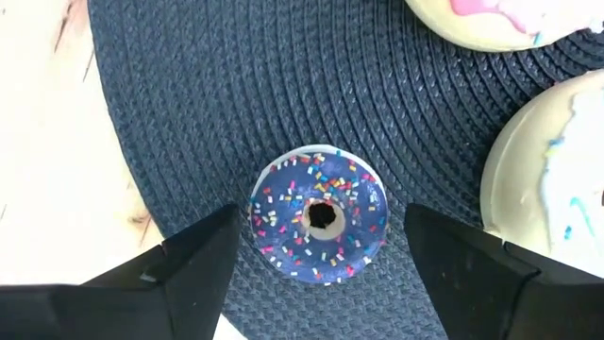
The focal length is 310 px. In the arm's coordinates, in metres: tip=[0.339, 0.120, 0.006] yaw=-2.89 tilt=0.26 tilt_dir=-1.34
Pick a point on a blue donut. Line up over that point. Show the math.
Blue donut: at (319, 212)
Where the gripper would land: (328, 219)
Offset right in the picture ≈ -0.003 m
Offset up in the picture ≈ 0.002 m
Picture right, in the arm's axes = (cos(yaw), sin(yaw)) = (cos(-2.89), sin(-2.89)) = (-0.969, -0.249)
Picture up, in the arm's axes = (-sin(yaw), cos(yaw)) = (0.249, -0.969)
Move = offset right · picture right + offset up · picture up = -0.003 · (-0.969, -0.249) + 0.002 · (0.249, -0.969) = (0.003, -0.001) m
Target = tip + move = (0.339, 0.120) + (0.003, -0.001) = (0.342, 0.119) m
Distance to move = √(0.003² + (-0.001)²) = 0.003 m
Lined up before moving (within 0.02 m)? 0.003 < 0.02, so yes
